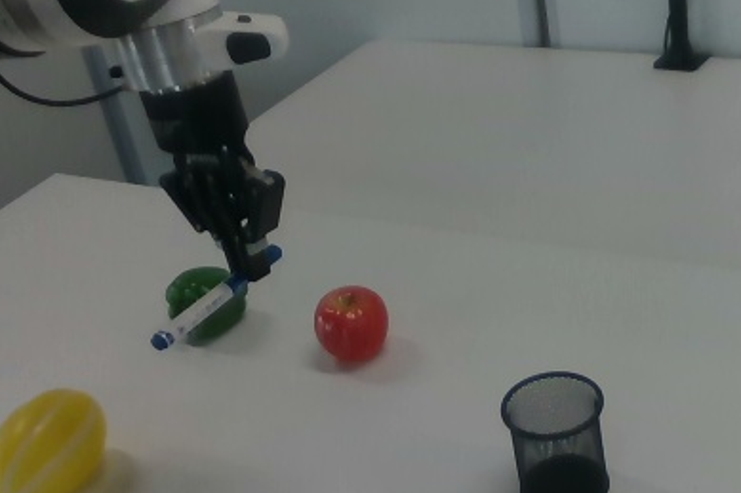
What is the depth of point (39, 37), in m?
0.799
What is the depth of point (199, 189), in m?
0.963
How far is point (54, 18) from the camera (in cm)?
77.9
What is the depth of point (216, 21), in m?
0.894
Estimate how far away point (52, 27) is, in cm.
78.7
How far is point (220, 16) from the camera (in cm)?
90.7
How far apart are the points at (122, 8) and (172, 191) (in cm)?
23.2
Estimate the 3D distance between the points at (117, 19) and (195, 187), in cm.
19.3
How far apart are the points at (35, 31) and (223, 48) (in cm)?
14.4
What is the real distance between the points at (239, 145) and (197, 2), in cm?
11.7
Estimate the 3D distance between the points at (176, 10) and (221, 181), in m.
0.144
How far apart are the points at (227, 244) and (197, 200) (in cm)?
4.7
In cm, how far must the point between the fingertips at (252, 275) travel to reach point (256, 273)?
1.9
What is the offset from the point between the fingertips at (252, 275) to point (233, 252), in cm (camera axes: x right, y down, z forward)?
-1.5, -2.0, -0.8
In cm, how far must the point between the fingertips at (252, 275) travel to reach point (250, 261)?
2.6
